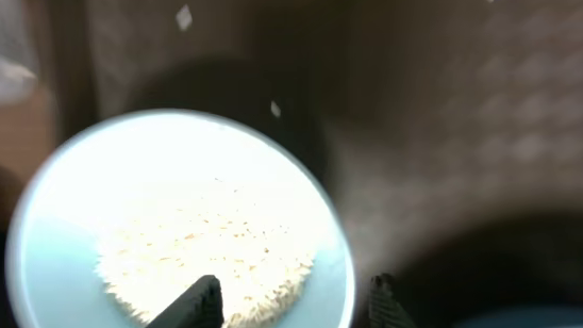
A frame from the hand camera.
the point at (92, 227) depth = 13.6 cm
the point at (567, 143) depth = 15.6 cm
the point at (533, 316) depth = 16.3 cm
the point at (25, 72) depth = 15.1 cm
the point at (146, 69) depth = 15.7 cm
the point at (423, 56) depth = 15.3 cm
